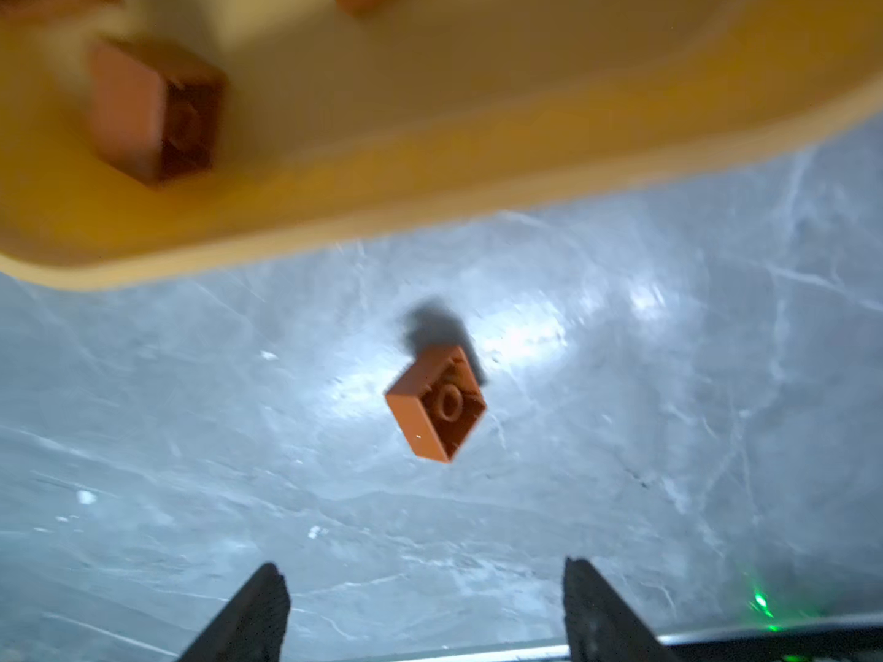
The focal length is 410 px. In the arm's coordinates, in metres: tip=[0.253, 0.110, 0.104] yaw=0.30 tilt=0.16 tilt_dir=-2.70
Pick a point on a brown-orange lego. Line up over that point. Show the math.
Brown-orange lego: at (435, 397)
Spot straight below the gripper: (452, 388)
Error right in the picture ≈ -0.006 m
Error up in the picture ≈ -0.001 m
Picture right, in the arm's axes = (cos(yaw), sin(yaw)) = (cos(0.30), sin(0.30)) = (0.955, 0.296)
Picture up, in the arm's axes = (-sin(yaw), cos(yaw)) = (-0.296, 0.955)
Move = error right × picture right + error up × picture up = -0.006 × (0.955, 0.296) + (-0.001) × (-0.296, 0.955) = (-0.005, -0.003) m
Target = tip + move = (0.253, 0.110) + (-0.005, -0.003) = (0.248, 0.107) m
Length of the move = √((-0.005)² + (-0.003)²) = 0.006 m
Lined up already (within 0.02 m)? 0.006 < 0.02, so yes
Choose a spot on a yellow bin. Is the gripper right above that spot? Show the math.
Yellow bin: at (464, 103)
Spot straight below the gripper: (452, 388)
Error right in the picture ≈ -0.002 m
Error up in the picture ≈ 0.093 m
Picture right, in the arm's axes = (cos(yaw), sin(yaw)) = (cos(0.30), sin(0.30)) = (0.955, 0.296)
Picture up, in the arm's axes = (-sin(yaw), cos(yaw)) = (-0.296, 0.955)
Move = error right × picture right + error up × picture up = -0.002 × (0.955, 0.296) + 0.093 × (-0.296, 0.955) = (-0.029, 0.088) m
Target = tip + move = (0.253, 0.110) + (-0.029, 0.088) = (0.224, 0.198) m
Length of the move = √((-0.029)² + 0.088²) = 0.093 m
Lined up (within 0.02 m)? 0.093 ≥ 0.02, so no
